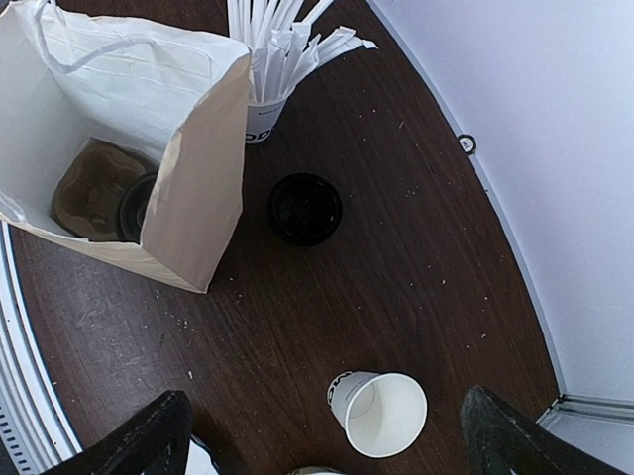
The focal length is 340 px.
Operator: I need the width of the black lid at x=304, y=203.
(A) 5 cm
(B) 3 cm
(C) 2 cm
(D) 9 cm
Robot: D
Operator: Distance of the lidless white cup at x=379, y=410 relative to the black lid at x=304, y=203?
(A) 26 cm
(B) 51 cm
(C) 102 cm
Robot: A
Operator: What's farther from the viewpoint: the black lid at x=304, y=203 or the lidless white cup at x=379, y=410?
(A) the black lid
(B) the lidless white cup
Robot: A
